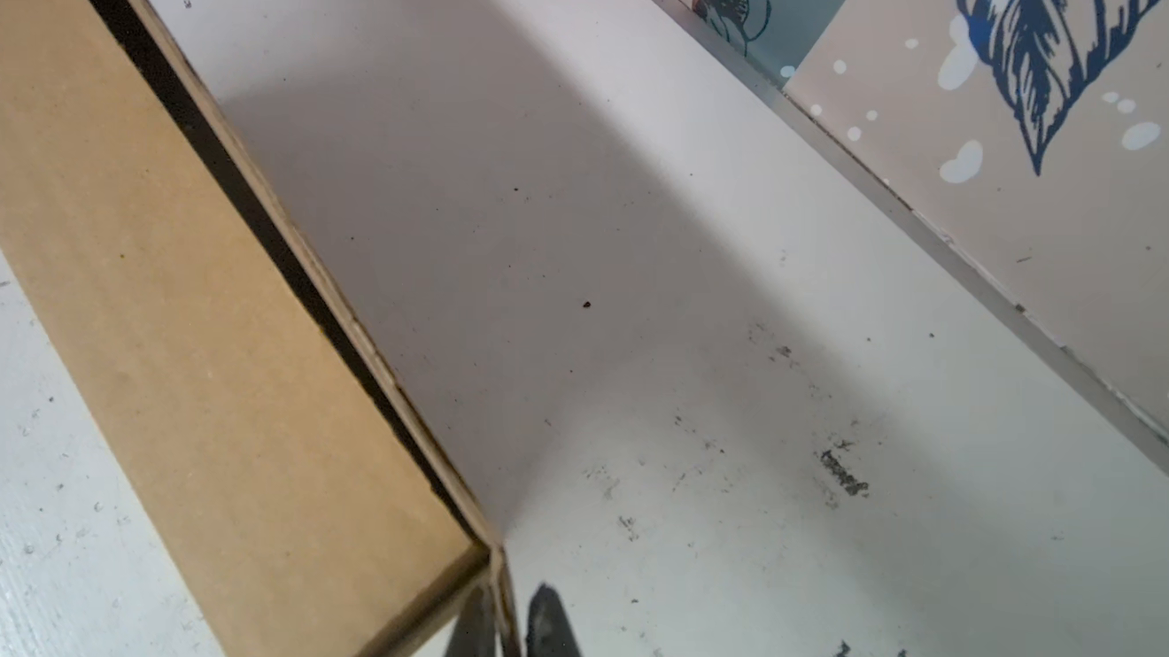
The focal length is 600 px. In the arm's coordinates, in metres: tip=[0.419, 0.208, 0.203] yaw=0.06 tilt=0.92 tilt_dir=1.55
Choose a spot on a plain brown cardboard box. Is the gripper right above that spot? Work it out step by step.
Plain brown cardboard box: pixel (329, 537)
Where the gripper would land: (457, 594)
Offset right in the image ≈ -0.032 m
Offset up in the image ≈ 0.012 m
Image right, in the arm's axes = (cos(yaw), sin(yaw)) = (cos(0.06), sin(0.06)) = (0.998, 0.060)
Image up, in the arm's axes = (-sin(yaw), cos(yaw)) = (-0.060, 0.998)
Move = offset right × image right + offset up × image up = -0.032 × (0.998, 0.060) + 0.012 × (-0.060, 0.998) = (-0.033, 0.010) m
Target = tip + move = (0.419, 0.208) + (-0.033, 0.010) = (0.386, 0.218) m
Length of the move = √((-0.033)² + 0.010²) = 0.034 m
Lined up (within 0.02 m)? 0.034 ≥ 0.02, so no
